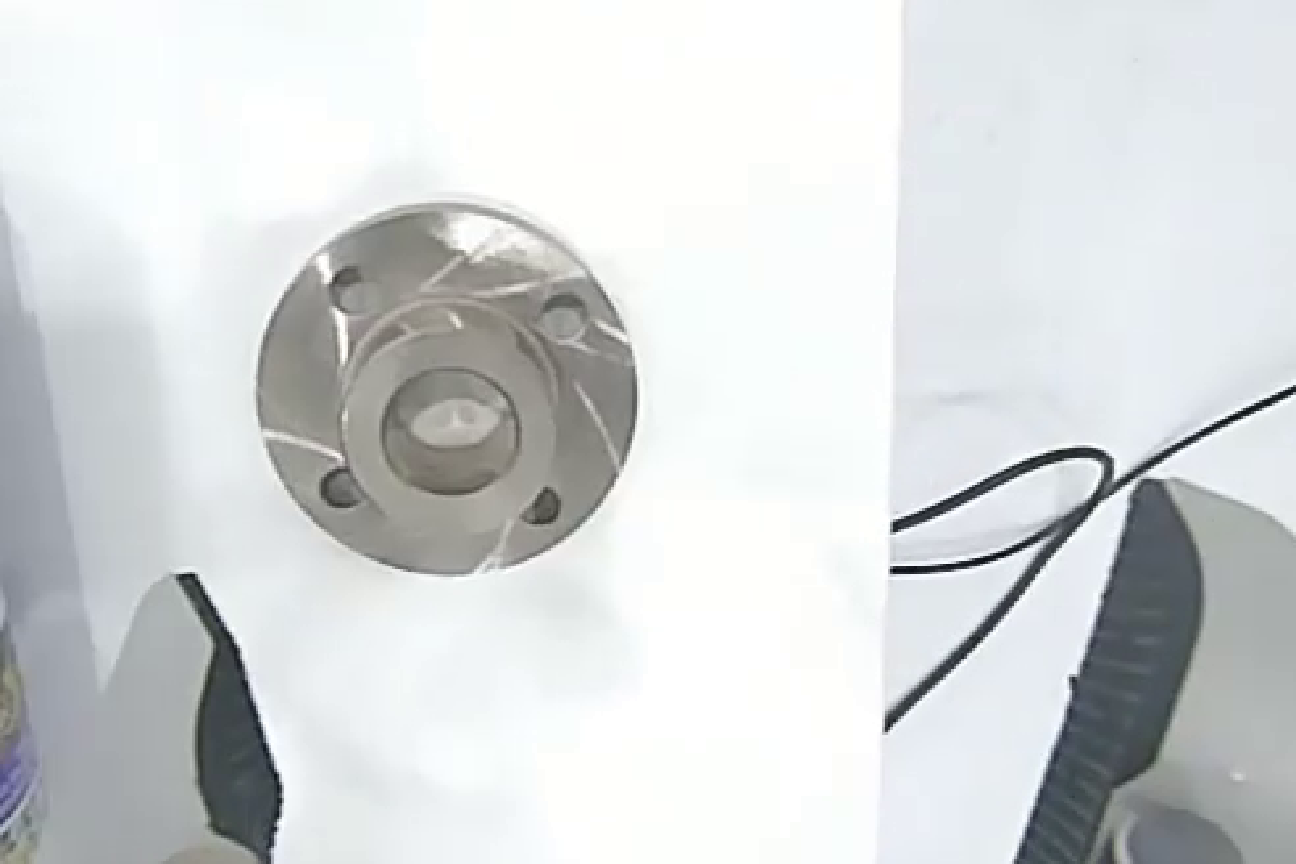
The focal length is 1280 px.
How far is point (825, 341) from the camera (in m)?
0.203
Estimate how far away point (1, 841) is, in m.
0.170
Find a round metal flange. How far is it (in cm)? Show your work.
Location: (449, 399)
Edges: (263, 425), (629, 351)
Span in pixels = √((629 − 263)² + (425 − 351)²) = 373 px
Real span ≈ 5.3 cm
Distance = focal length × real span / span in pixels = 1280 × 5.3 / 373 = 18.2 cm
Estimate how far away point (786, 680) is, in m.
0.226
